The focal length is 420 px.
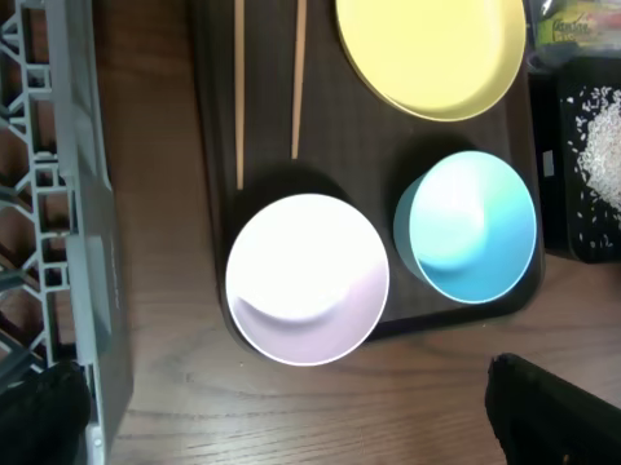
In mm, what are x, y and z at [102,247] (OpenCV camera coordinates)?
(-126, 9, 245)

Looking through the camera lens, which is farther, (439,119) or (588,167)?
(588,167)

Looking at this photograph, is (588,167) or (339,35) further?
(588,167)

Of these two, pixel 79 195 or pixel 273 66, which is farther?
pixel 273 66

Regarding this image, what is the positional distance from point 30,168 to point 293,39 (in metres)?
0.22

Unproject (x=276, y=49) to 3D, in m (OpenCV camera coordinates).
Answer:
(-0.028, -0.148, 0.338)

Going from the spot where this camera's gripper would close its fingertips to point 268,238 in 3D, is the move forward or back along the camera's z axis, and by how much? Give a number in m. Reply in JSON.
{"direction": "forward", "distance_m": 0.228}

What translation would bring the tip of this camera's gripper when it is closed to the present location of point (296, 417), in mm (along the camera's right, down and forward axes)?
(-4, 116, 243)

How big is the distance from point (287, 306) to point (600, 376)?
34.0 cm

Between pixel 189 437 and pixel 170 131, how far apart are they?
0.23m

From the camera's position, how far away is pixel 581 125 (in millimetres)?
437

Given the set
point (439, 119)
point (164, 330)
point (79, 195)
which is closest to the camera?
point (79, 195)

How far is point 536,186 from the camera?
0.40m

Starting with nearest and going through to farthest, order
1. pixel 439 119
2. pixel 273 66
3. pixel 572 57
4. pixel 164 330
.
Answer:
1. pixel 164 330
2. pixel 273 66
3. pixel 439 119
4. pixel 572 57

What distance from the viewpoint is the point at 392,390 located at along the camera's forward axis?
1.201 feet

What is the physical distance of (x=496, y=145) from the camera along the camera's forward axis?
0.40 metres

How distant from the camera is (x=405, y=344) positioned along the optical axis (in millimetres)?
371

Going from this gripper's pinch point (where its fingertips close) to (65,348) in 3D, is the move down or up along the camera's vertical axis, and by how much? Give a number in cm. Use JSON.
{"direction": "down", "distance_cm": 4.5}

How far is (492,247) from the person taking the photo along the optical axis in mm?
379

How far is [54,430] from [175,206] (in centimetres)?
24.2

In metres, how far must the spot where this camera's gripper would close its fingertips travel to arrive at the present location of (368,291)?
0.23

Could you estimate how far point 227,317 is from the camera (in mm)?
319

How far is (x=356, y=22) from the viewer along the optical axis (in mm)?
356

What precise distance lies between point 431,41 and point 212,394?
0.35 metres

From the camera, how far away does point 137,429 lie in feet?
0.98

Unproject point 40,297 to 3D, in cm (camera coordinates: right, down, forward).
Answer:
(-17.7, 4.3, 26.2)

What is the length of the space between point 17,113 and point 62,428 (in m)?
0.26
